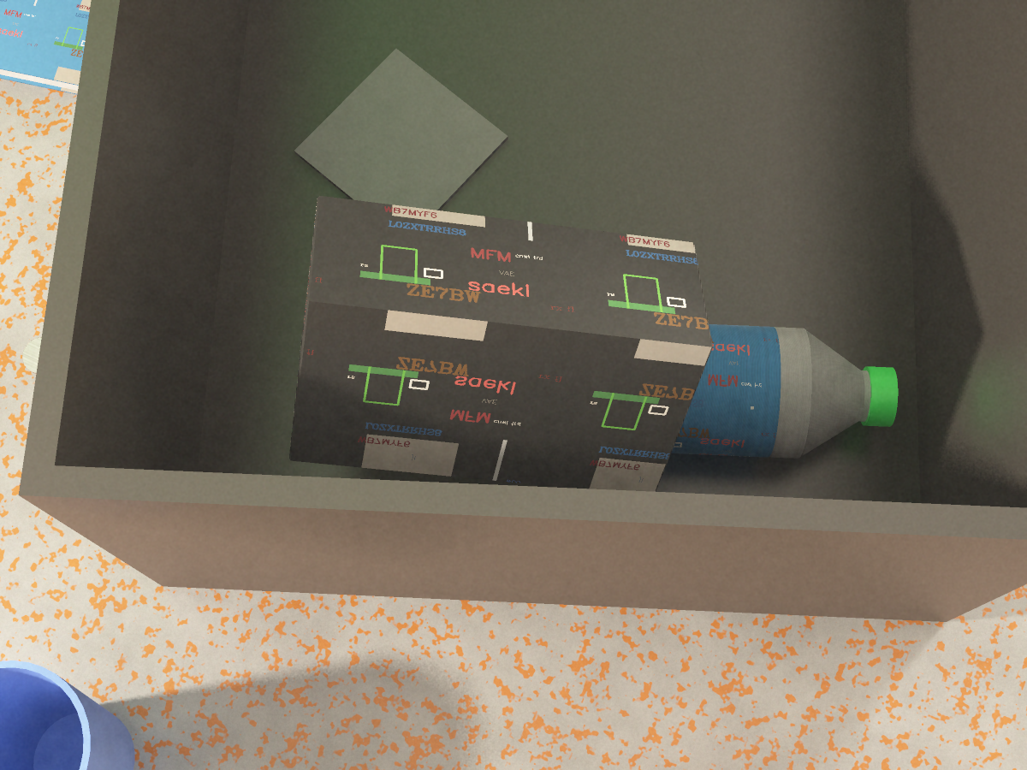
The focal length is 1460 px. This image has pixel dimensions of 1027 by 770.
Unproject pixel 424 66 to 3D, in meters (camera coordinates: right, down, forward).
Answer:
(-0.051, -0.181, 0.828)

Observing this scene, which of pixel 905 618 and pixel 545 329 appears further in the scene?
pixel 905 618

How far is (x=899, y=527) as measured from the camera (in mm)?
530

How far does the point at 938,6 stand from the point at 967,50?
0.224 feet

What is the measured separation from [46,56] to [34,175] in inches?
2.71

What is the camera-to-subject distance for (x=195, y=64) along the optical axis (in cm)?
72.3

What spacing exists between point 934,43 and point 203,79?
1.246ft

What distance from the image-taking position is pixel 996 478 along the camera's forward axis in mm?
628

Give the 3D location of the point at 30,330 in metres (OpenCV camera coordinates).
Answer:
(-0.262, -0.029, 0.788)

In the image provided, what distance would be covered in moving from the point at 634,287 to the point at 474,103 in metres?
0.253

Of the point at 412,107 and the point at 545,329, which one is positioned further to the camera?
the point at 412,107

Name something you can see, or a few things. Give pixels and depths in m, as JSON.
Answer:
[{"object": "tile", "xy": [401, 139], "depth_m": 0.811}]

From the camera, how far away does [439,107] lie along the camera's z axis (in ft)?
2.677

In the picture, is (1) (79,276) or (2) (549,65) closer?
(1) (79,276)

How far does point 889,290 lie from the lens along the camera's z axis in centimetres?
78.6

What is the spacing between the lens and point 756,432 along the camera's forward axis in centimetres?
71.0

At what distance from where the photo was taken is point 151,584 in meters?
0.748

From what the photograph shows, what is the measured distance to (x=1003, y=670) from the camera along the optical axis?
2.397 feet
